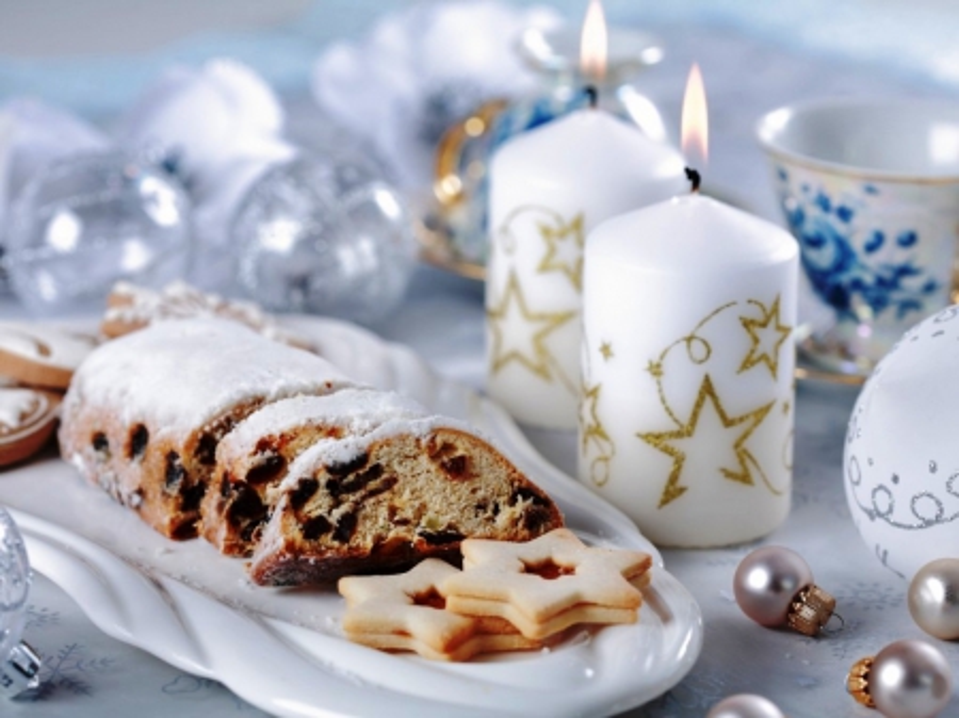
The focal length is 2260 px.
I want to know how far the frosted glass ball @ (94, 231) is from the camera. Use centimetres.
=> 86.6 centimetres
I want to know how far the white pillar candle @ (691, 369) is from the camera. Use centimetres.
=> 66.9 centimetres
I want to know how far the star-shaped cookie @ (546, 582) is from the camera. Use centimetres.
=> 60.2 centimetres
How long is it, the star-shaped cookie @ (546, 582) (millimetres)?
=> 52 millimetres
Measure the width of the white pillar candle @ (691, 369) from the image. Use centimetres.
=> 6.1 centimetres
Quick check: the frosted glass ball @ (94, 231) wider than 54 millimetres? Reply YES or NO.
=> YES
